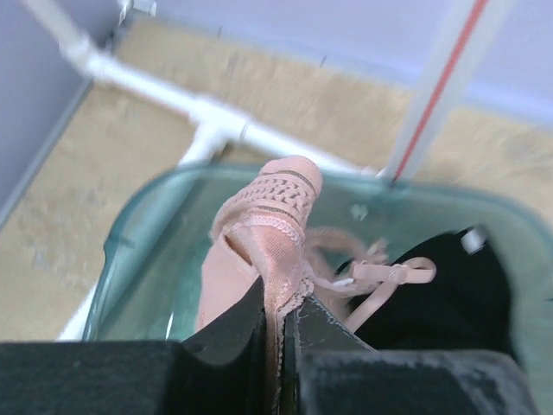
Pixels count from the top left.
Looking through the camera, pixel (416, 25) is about 0.38 meters away.
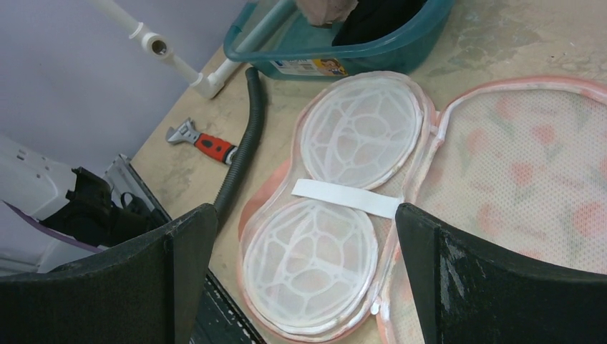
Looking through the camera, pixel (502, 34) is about 0.35 meters away.
